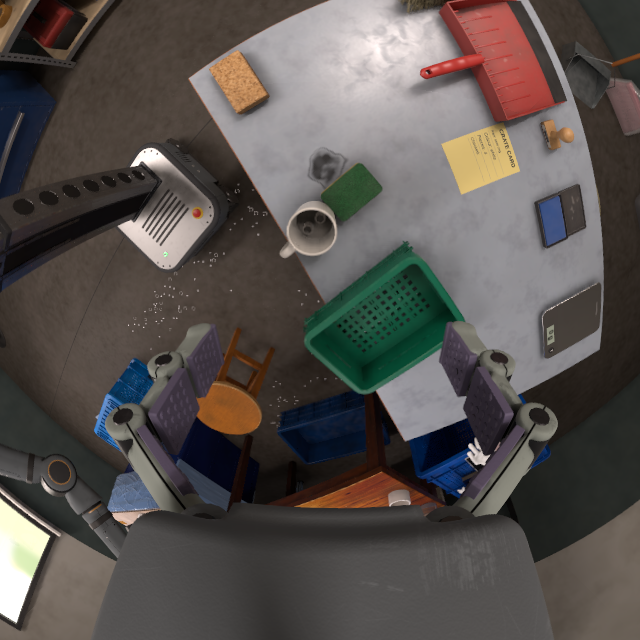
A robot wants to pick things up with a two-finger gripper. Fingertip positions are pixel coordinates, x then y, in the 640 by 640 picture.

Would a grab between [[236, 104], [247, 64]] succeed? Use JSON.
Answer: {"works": false, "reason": "too_narrow"}

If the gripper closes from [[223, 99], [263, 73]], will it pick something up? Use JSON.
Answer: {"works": true}

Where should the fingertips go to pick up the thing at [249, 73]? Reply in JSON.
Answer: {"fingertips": [[221, 95], [261, 70]]}

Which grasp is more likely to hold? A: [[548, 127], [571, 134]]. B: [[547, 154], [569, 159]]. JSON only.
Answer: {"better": "A", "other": "misses"}

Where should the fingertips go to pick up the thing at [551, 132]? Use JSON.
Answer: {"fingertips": [[558, 118], [566, 150]]}

